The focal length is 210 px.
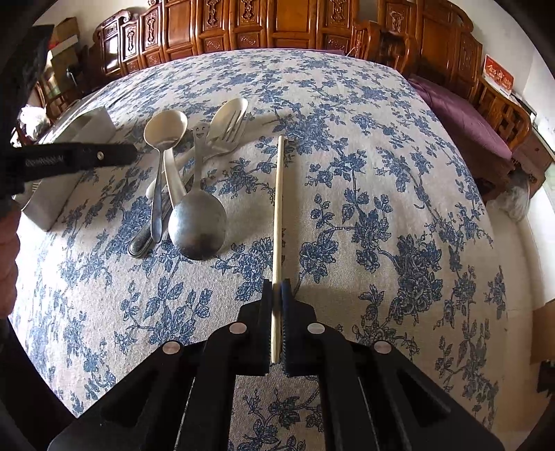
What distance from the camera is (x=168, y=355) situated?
0.06 meters

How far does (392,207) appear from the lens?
0.16 m

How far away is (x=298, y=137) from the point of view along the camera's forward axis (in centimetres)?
20.5

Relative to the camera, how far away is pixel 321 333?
70 millimetres

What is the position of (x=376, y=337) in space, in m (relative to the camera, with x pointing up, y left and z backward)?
(-0.065, -0.063, -0.112)

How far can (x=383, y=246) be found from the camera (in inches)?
5.63

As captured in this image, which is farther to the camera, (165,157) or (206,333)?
(165,157)

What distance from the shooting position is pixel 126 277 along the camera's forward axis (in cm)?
13.4

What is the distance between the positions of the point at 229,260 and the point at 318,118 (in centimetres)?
19.6

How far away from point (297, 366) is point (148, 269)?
129 millimetres

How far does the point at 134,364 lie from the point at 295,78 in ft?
1.41

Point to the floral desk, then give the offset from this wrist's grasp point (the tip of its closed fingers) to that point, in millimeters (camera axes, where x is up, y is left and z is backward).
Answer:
(364,173), offset (92, -80, -49)

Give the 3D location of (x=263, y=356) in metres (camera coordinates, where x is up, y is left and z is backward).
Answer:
(-0.041, 0.004, -0.063)

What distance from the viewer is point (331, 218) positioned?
0.15 m

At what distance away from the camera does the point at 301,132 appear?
0.690 feet

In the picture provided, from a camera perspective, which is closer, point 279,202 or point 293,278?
point 293,278

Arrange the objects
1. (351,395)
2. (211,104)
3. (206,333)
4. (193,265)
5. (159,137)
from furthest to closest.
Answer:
(211,104)
(159,137)
(193,265)
(206,333)
(351,395)
